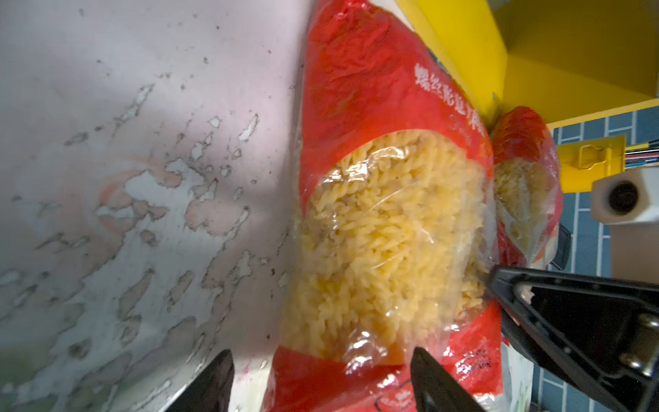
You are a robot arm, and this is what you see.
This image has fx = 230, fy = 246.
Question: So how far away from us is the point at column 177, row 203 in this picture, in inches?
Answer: 3.9 inches

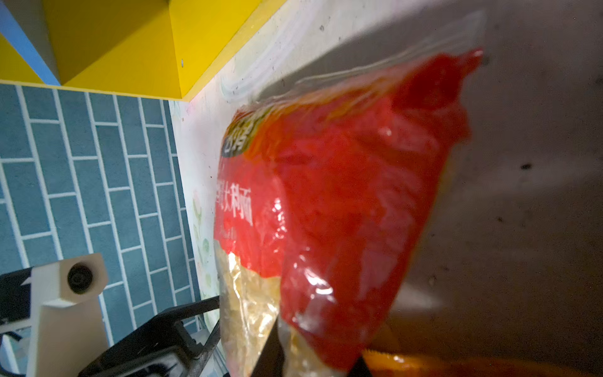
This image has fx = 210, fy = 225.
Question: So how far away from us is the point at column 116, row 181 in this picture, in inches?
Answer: 17.7 inches

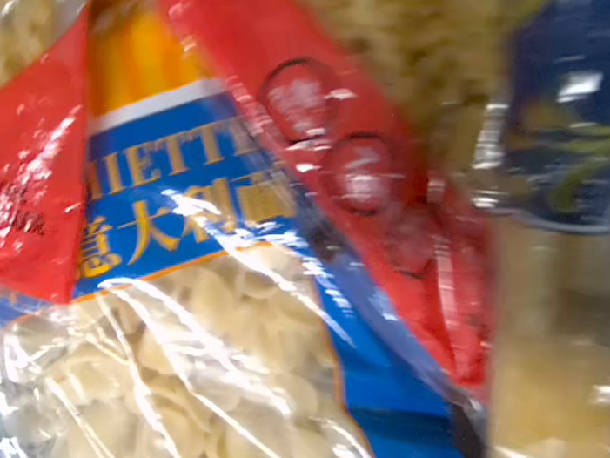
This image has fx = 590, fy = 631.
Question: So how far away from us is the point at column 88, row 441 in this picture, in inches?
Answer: 7.5 inches

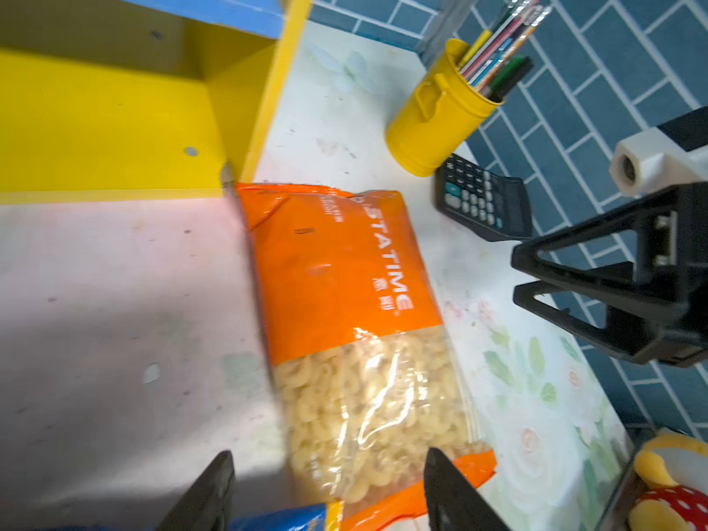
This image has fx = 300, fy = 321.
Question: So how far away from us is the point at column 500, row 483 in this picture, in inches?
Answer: 11.6 inches

